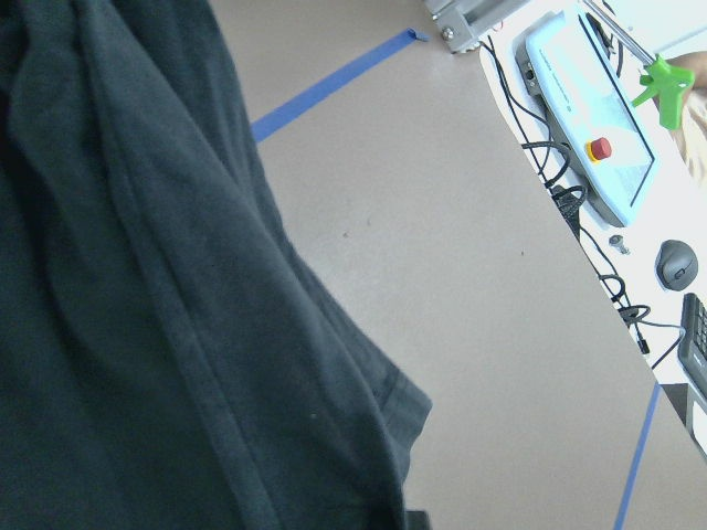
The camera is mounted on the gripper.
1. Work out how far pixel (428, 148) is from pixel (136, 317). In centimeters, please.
23.6 cm
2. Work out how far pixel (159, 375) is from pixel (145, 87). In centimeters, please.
10.9 cm
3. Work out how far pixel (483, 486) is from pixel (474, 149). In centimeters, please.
23.9 cm
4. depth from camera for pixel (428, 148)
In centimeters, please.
35.7 cm
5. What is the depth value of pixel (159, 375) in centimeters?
18.7 cm
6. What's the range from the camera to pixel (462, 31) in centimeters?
37.6 cm
